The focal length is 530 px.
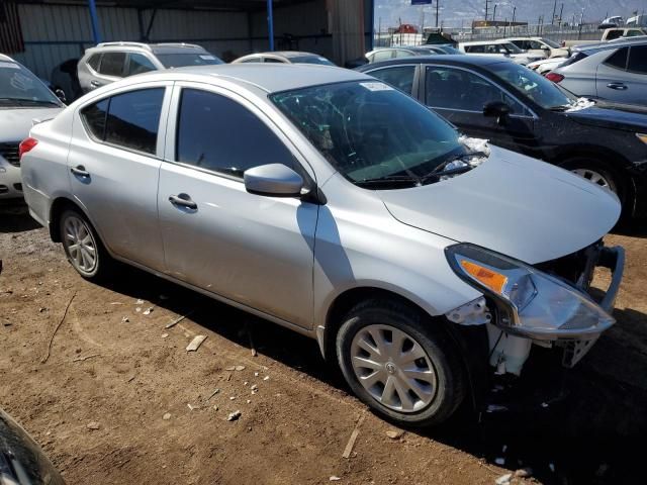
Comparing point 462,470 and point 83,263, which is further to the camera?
point 83,263

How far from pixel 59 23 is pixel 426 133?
60.9 ft

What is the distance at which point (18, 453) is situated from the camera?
162 centimetres

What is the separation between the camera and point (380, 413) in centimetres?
276

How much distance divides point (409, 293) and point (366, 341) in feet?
1.39

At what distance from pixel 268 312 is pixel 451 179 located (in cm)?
127

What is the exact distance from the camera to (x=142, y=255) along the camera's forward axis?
3648mm

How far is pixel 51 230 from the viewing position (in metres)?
4.33

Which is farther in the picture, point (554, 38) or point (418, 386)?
point (554, 38)

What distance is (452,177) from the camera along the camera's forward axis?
9.60ft

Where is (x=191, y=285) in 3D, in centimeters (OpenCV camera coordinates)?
(-85, 28, 344)

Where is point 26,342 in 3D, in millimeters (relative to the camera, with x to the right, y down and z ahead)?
(-1991, 668, 3564)

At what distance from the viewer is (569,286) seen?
2316 mm

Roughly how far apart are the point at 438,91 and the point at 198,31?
1946cm

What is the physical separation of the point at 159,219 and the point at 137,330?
0.85 metres

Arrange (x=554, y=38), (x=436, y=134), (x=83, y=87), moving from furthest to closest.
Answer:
(x=554, y=38) → (x=83, y=87) → (x=436, y=134)

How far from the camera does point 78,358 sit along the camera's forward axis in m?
3.37

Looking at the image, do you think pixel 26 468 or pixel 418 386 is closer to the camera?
pixel 26 468

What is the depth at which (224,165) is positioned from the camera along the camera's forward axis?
3.07 meters

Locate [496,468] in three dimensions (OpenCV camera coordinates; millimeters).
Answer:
(799, 1041, 2447)

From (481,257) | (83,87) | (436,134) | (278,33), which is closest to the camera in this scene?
(481,257)

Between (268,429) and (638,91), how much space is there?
8.10m

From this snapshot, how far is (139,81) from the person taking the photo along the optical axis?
362cm
